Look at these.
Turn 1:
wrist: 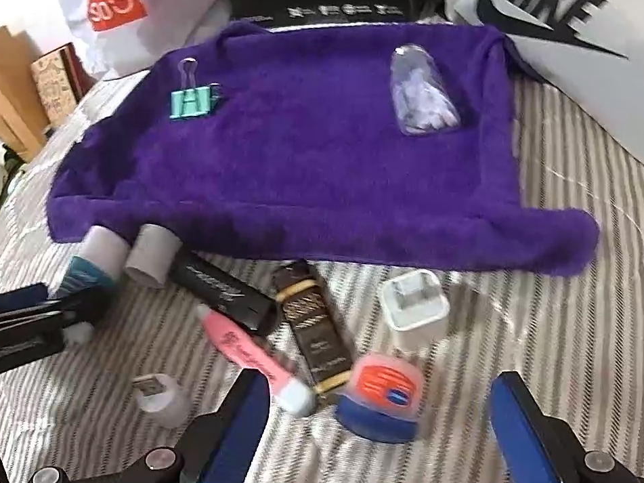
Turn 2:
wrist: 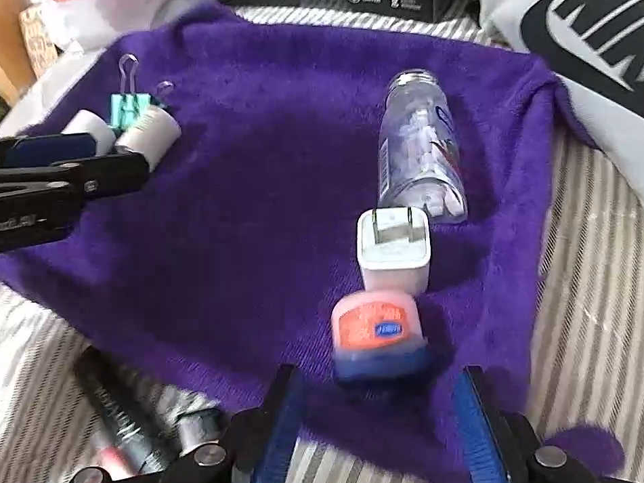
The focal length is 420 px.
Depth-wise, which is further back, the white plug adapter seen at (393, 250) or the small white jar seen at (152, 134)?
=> The small white jar
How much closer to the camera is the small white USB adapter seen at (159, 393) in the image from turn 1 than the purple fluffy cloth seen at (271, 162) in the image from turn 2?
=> 3.8 cm
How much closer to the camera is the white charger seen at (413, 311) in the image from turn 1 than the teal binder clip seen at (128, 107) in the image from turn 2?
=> 5.1 cm
